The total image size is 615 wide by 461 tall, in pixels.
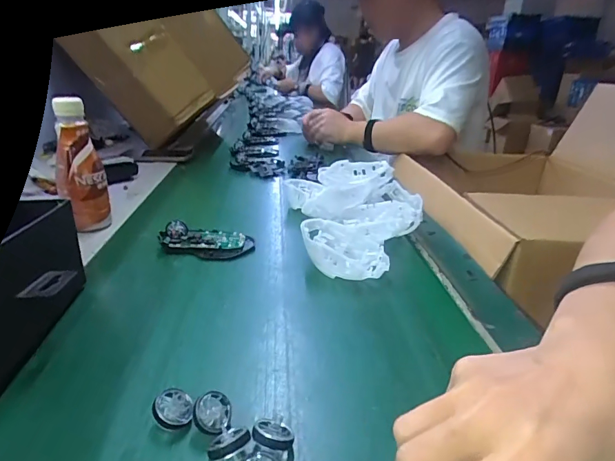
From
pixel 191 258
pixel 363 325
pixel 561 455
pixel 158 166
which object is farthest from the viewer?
pixel 158 166

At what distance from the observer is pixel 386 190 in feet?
2.122

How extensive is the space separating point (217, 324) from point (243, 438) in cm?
14.8

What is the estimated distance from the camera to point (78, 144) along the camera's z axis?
54.6cm

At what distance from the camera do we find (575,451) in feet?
0.567

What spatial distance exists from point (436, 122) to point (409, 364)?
0.717m

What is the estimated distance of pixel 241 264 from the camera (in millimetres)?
485

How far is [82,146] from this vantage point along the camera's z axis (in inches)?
21.63

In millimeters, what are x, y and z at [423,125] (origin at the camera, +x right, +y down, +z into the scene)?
(265, -240, 938)

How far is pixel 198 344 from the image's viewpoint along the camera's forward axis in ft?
1.153

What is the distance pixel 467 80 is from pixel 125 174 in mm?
903

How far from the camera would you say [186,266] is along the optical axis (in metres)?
0.487

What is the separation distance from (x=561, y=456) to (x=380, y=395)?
0.150 metres

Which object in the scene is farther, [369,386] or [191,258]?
[191,258]

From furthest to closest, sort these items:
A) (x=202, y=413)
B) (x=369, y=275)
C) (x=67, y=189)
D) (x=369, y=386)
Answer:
1. (x=67, y=189)
2. (x=369, y=275)
3. (x=369, y=386)
4. (x=202, y=413)

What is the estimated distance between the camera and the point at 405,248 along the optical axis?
0.547 meters

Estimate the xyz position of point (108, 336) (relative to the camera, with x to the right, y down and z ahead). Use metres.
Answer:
(-0.179, 0.095, 0.371)

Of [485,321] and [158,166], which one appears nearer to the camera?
[485,321]

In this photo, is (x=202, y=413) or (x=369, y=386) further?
(x=369, y=386)

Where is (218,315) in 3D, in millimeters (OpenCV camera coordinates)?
(-85, 81, 391)

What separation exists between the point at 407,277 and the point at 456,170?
1.763 ft

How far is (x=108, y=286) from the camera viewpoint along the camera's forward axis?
0.467 meters

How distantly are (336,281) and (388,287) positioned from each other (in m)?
0.057
